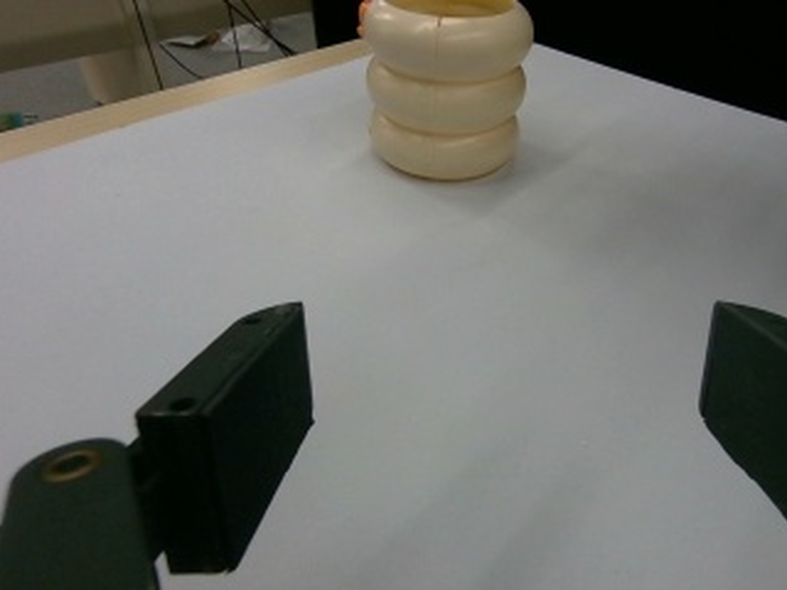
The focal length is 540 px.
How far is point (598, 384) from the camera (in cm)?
23.7
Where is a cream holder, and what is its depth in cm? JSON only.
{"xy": [448, 45], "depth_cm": 28.8}
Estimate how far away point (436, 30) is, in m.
0.287
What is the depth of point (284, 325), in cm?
9.0
